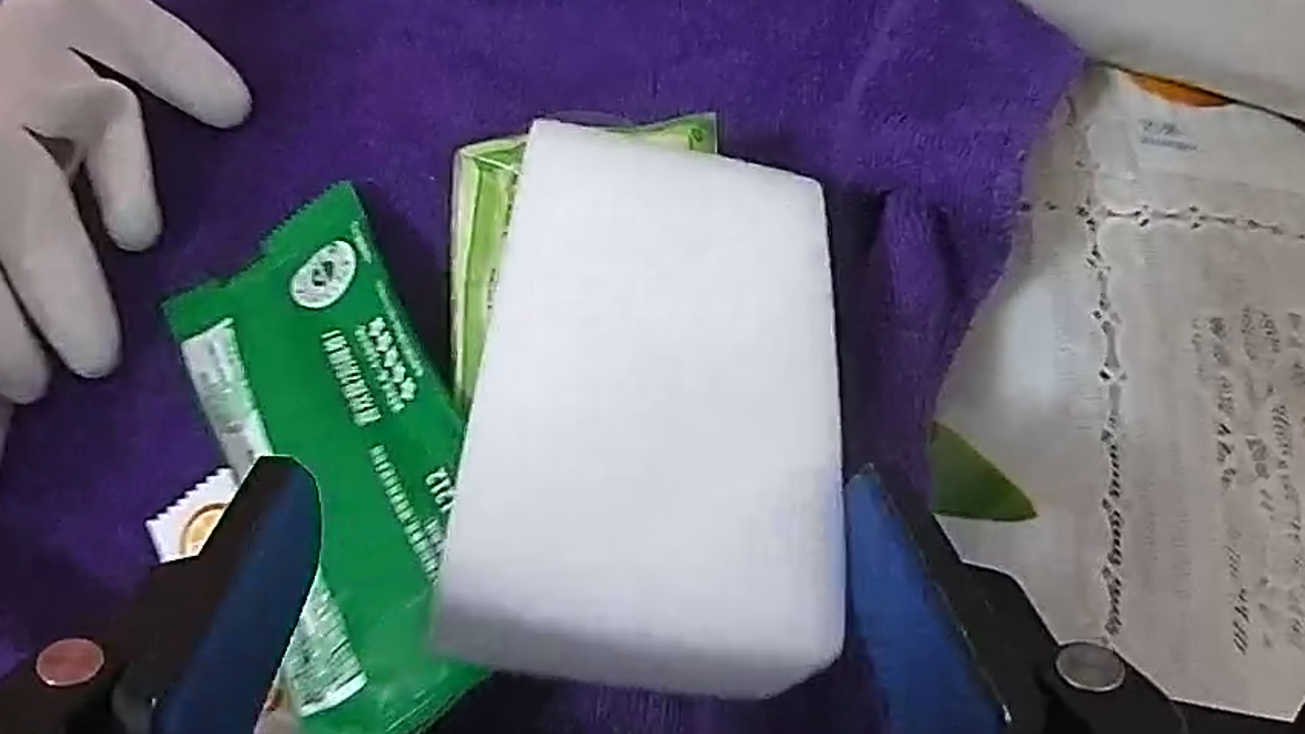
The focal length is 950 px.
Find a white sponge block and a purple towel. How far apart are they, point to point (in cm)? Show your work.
White sponge block: pixel (650, 473), depth ≈ 11.8 cm
Purple towel: pixel (393, 22), depth ≈ 24.3 cm
Gap across the image ≈ 10.4 cm
Depth gap = 24.3 - 11.8 = 12.5 cm
Total distance = sqrt(gap across the image^2 + depth gap^2) = sqrt(10.4^2 + 12.5^2) = 16.3 cm
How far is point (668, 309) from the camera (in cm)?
13.3
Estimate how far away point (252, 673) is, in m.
0.086
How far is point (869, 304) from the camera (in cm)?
16.2
